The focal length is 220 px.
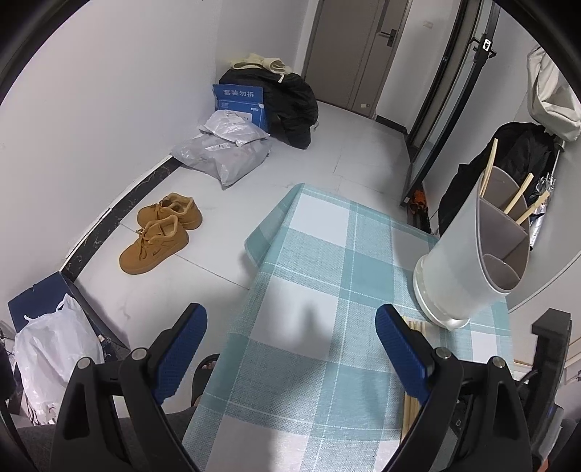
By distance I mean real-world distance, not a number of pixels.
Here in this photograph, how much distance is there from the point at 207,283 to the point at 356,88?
2.313m

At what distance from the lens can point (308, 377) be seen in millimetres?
175

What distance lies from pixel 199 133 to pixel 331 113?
4.538 feet

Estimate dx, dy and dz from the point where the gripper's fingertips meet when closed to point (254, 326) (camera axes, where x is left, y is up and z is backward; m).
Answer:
(0.033, -0.036, -0.064)

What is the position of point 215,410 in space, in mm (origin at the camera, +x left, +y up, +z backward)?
(62, -132, -141)

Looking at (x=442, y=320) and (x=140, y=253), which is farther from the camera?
(x=140, y=253)

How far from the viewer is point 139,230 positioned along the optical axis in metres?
0.635

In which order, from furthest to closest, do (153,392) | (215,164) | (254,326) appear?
1. (215,164)
2. (254,326)
3. (153,392)

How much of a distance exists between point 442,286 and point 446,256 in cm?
3.4

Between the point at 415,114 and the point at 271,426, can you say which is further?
the point at 415,114

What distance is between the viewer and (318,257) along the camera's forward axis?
0.257 meters

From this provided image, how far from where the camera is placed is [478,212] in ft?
0.504

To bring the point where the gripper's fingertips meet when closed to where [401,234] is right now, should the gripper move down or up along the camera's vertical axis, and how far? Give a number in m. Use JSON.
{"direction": "up", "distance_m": 0.057}

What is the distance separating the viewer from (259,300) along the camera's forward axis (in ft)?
0.693

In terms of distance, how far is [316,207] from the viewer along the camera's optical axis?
1.012 feet

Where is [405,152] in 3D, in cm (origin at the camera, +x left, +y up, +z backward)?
(-97.3, 81.2, -160.3)

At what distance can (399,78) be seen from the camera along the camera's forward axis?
5.076ft

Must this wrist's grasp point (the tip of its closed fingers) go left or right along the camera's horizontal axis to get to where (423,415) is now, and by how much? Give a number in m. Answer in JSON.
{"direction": "right", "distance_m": 0.037}

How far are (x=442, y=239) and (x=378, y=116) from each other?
7.763ft

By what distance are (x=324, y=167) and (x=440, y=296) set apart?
42.73 inches

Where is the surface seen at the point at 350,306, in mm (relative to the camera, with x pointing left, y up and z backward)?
(-64, -62, -227)

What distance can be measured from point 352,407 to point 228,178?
2.914 ft

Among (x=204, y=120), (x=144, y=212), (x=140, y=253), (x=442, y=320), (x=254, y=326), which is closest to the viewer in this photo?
(x=254, y=326)

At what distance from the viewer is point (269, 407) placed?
152 mm

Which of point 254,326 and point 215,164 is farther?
point 215,164

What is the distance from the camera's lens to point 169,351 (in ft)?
0.226

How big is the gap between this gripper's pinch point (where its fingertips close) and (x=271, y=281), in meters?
0.098
